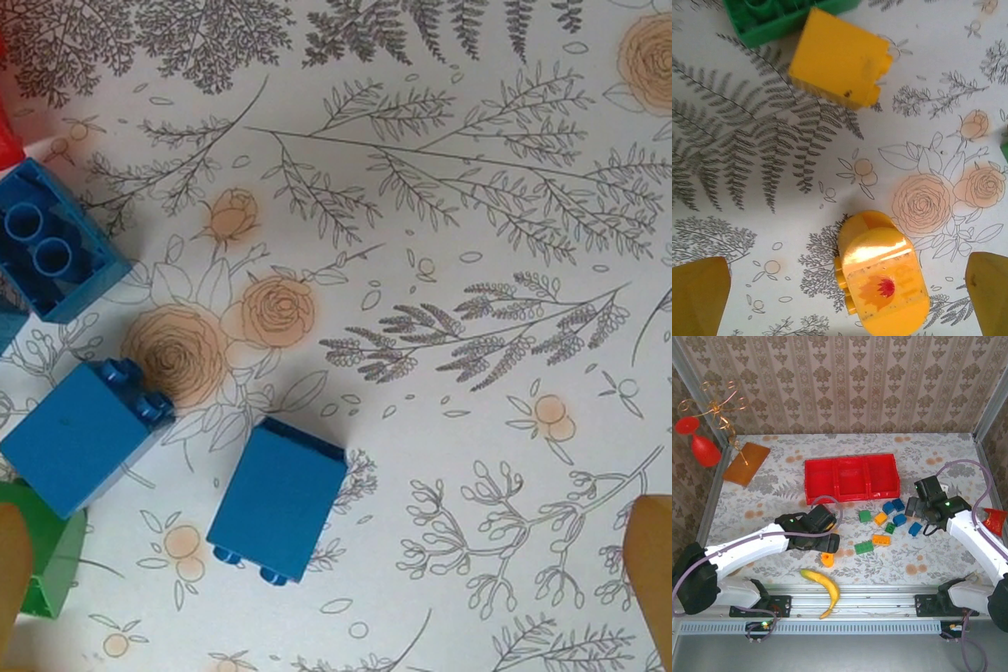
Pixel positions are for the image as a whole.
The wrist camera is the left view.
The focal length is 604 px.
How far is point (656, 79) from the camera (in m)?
0.224
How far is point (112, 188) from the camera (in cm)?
22.5
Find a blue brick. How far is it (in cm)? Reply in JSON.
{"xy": [278, 501], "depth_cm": 18.3}
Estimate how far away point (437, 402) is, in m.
0.216
